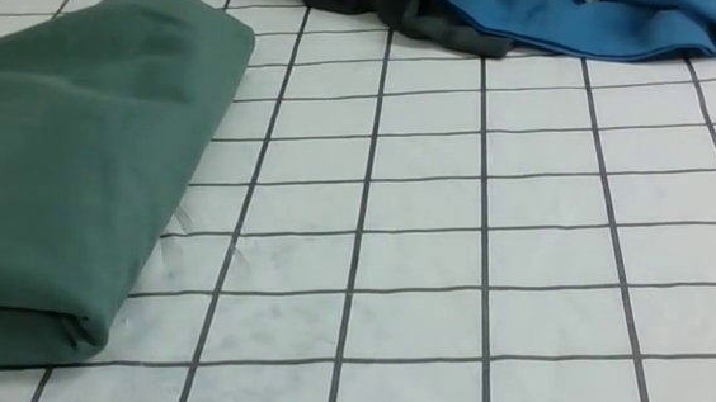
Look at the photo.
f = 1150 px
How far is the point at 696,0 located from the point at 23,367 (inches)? 14.3
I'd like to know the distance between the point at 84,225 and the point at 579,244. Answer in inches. 7.1
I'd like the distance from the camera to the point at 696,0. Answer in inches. 22.3
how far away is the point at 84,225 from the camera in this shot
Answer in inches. 15.7
